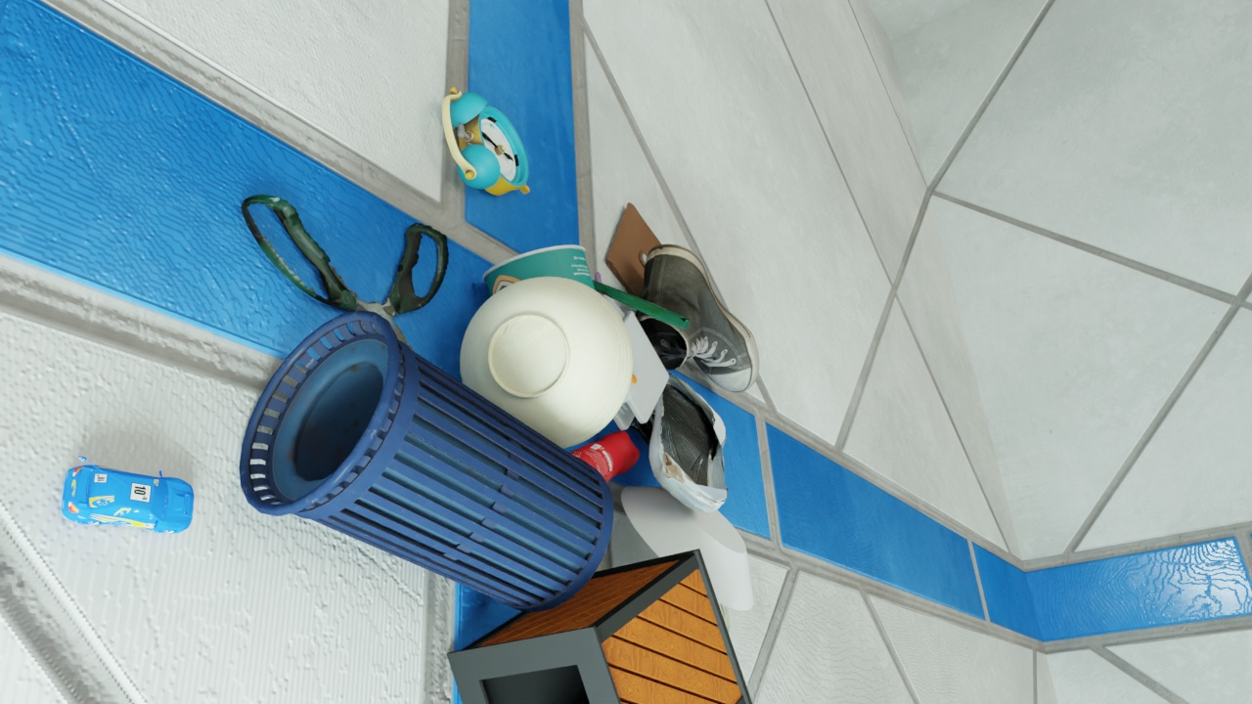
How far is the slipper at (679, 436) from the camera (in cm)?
96.5
